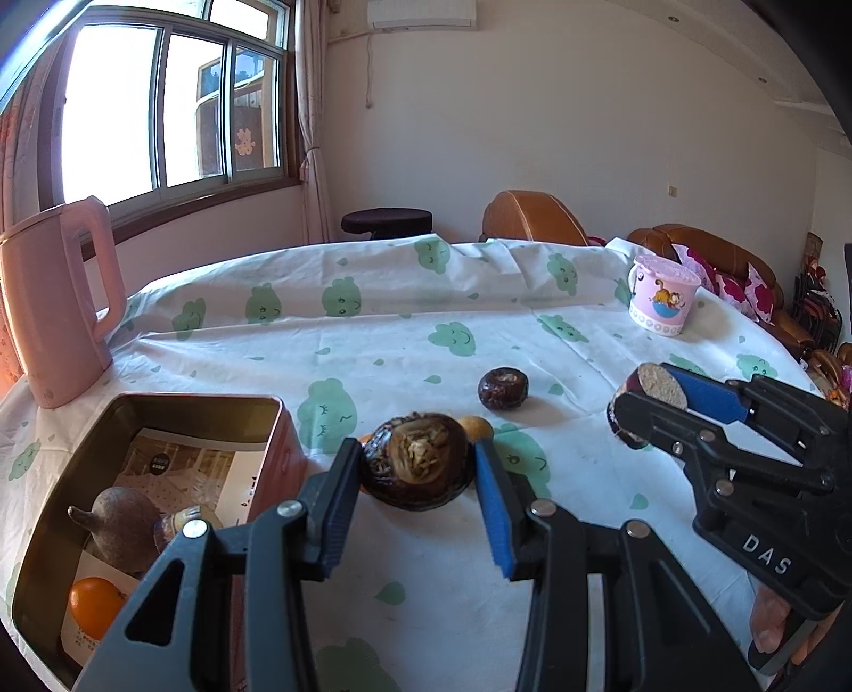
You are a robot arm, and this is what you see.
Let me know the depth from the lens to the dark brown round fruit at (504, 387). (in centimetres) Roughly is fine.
About 22 cm.
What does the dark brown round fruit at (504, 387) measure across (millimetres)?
About 36 mm.
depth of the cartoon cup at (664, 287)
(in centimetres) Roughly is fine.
About 31 cm.
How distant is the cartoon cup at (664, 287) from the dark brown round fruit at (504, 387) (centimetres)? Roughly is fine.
About 28 cm.
